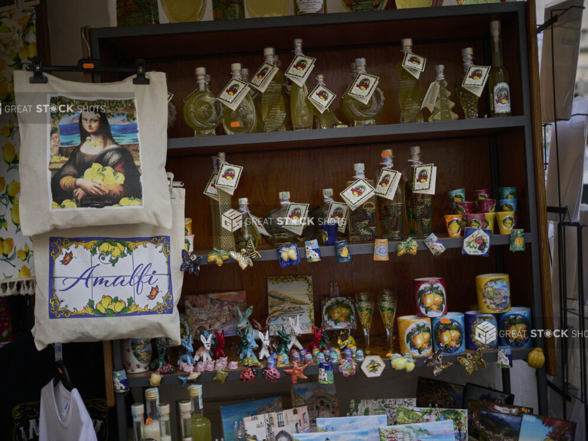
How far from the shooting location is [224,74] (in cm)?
210

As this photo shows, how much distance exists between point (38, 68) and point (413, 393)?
1.91 meters

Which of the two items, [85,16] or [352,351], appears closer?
[352,351]

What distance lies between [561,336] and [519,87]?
2.94 ft

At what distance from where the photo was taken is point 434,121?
73.3 inches

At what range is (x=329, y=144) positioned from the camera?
2.09m

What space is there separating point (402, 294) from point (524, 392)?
0.76 metres

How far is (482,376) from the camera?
2265 millimetres

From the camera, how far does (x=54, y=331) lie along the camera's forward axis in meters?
1.67

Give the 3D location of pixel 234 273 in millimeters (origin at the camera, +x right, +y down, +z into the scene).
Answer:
(-244, 218, 2137)

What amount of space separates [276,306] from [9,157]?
1.13m

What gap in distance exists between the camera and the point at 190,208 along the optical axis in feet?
6.96

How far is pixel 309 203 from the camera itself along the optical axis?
2.13 m

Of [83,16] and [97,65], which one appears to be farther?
[83,16]

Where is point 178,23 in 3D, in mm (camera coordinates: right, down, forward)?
(-386, -657, 1751)

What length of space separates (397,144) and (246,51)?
706 millimetres

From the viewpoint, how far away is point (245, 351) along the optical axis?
72.6 inches

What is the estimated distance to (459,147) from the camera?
213 centimetres

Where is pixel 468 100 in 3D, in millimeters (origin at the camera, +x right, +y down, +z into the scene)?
(657, -450, 1961)

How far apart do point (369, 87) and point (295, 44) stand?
0.31 meters

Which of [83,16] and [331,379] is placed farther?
[83,16]
